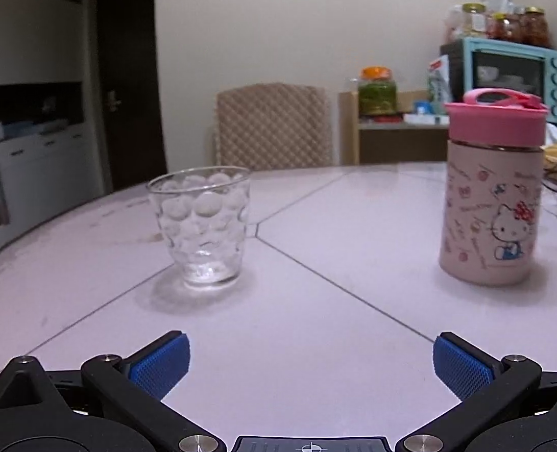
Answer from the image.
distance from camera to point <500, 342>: 205 mm
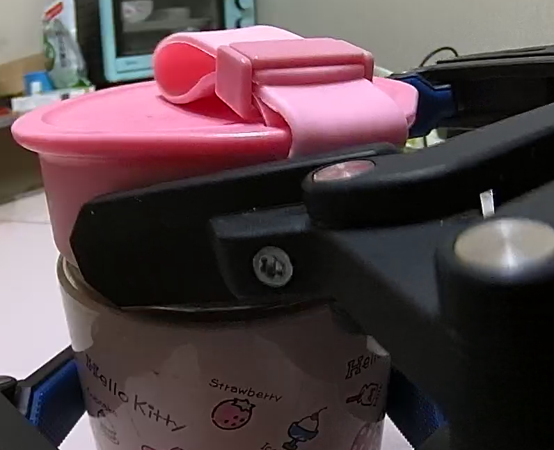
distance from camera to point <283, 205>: 78 mm
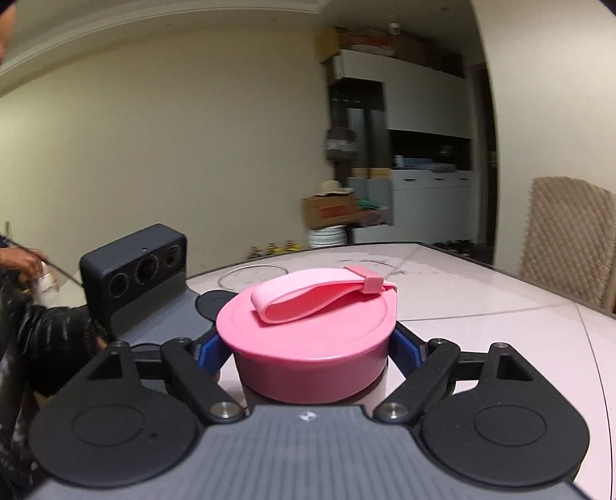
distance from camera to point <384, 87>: 2047 mm
